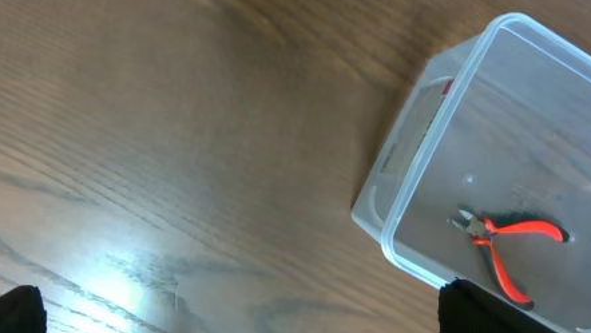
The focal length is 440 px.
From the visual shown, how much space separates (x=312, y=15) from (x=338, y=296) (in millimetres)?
238

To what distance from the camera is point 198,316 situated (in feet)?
1.162

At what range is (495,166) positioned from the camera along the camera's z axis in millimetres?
404

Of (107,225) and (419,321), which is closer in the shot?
(107,225)

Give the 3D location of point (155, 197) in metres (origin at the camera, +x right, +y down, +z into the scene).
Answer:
(-0.112, 0.024, 0.340)

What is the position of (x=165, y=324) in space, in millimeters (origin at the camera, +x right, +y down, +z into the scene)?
(-106, 128, 349)

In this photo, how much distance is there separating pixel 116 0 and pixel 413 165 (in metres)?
0.252

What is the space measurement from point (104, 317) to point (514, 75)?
1.331 feet

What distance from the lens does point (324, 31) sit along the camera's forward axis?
1.183ft

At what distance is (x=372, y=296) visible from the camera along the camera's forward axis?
0.387m

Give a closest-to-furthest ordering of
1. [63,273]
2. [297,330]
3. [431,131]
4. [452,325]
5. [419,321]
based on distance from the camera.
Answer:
1. [452,325]
2. [431,131]
3. [63,273]
4. [297,330]
5. [419,321]

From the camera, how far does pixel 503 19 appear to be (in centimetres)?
28.6

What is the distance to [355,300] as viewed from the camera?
15.10 inches

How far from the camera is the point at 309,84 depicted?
14.21 inches

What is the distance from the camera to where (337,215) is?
1.229 feet

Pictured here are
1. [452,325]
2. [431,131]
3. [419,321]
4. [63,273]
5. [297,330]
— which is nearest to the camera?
[452,325]

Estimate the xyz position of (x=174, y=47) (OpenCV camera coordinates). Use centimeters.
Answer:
(-9.6, -9.5, 33.4)

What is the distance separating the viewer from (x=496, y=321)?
3.08 inches

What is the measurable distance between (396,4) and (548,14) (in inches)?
5.77

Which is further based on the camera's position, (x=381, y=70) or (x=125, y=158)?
(x=381, y=70)

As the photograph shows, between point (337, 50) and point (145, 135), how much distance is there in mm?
173

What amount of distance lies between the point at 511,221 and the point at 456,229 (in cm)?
5.4

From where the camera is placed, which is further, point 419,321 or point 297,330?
point 419,321
